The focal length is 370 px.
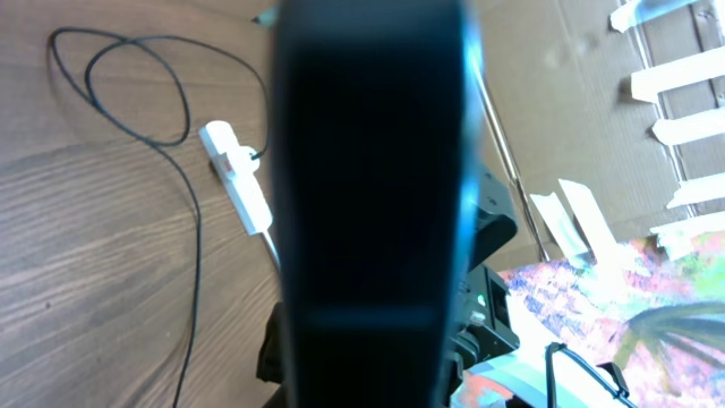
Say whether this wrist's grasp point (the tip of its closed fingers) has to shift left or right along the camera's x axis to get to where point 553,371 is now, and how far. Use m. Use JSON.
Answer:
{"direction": "right", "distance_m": 0.167}

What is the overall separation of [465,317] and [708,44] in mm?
828

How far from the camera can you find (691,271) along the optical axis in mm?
820

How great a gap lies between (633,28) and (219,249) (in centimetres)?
89.0

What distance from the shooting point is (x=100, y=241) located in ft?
1.414

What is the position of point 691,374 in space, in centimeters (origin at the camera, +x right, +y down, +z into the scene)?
(79.6, 41.2, 88.6)

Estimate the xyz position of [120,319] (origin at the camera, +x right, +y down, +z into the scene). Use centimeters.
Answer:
(-28.3, 13.3, 42.5)

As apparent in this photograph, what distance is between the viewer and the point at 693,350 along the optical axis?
86.9 centimetres

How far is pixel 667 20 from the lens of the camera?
0.708 m

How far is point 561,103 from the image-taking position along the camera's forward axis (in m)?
0.803

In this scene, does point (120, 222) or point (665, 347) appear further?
point (665, 347)

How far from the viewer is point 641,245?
2.740ft

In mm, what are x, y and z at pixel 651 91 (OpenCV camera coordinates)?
(590, -232, 745)

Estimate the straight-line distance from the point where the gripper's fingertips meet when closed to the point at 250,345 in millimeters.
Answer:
548

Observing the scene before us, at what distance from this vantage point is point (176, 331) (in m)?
0.479

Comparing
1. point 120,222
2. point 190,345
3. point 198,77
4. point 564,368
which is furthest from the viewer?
point 198,77

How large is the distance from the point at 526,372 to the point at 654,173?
70.8cm

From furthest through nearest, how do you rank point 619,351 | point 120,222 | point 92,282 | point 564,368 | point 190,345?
point 619,351 → point 190,345 → point 120,222 → point 92,282 → point 564,368

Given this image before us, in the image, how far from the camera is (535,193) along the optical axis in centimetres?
87.1

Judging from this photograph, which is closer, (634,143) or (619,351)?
(634,143)

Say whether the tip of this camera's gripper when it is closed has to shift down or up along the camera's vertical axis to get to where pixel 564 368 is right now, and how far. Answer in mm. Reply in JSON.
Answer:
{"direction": "down", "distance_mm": 112}

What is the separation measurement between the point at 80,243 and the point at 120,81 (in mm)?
249

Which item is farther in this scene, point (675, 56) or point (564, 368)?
point (675, 56)

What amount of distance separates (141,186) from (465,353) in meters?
0.464

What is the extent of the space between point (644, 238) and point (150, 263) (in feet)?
3.225

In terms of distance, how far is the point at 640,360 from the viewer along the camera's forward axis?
915 mm

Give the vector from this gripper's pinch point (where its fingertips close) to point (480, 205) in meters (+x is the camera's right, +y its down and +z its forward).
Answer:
(0.067, -0.033, 0.111)
